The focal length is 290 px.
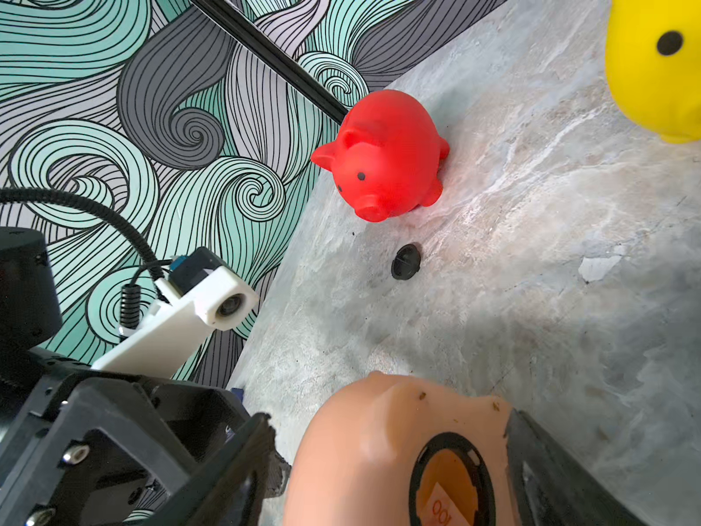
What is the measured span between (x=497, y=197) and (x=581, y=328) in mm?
119

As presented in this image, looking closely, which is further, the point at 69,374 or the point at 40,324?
the point at 40,324

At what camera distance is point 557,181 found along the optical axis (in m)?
0.196

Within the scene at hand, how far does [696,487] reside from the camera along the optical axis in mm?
100

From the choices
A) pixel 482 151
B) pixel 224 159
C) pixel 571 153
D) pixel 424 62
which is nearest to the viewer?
pixel 571 153

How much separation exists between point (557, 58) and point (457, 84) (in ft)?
0.438

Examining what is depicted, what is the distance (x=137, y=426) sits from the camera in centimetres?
13.9

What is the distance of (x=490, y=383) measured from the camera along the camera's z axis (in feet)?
0.583

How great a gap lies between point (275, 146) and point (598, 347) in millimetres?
681

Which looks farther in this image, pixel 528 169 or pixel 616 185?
pixel 528 169

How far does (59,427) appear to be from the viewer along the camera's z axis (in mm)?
138

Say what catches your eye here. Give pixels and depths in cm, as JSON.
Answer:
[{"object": "yellow piggy bank", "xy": [700, 68], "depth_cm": 9.7}, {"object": "red piggy bank", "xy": [385, 155], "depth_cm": 25.5}]

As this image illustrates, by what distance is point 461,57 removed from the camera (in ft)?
1.261

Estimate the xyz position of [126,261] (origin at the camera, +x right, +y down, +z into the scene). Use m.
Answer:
(-0.400, -0.003, 0.581)

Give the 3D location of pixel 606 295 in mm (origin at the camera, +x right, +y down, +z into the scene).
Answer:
(140, 16, 147)

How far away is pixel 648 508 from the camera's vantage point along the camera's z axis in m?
0.108

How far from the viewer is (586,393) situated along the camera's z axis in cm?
13.8

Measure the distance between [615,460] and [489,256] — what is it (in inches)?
5.14
